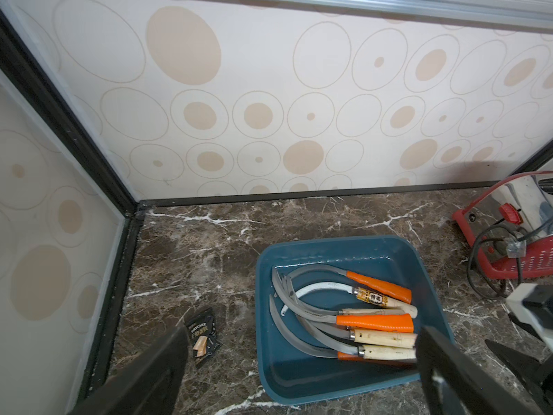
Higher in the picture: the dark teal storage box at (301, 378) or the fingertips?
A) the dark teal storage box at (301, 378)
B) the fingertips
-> B)
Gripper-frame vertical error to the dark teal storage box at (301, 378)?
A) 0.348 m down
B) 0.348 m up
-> A)
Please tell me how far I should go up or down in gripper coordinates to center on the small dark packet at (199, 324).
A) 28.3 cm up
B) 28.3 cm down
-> B)
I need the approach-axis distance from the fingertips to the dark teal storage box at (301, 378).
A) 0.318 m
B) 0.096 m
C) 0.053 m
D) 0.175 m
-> D)
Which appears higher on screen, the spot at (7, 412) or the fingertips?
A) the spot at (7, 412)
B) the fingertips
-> B)
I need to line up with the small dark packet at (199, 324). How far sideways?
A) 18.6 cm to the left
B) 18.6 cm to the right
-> A)
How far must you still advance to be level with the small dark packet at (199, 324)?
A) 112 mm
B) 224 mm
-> B)
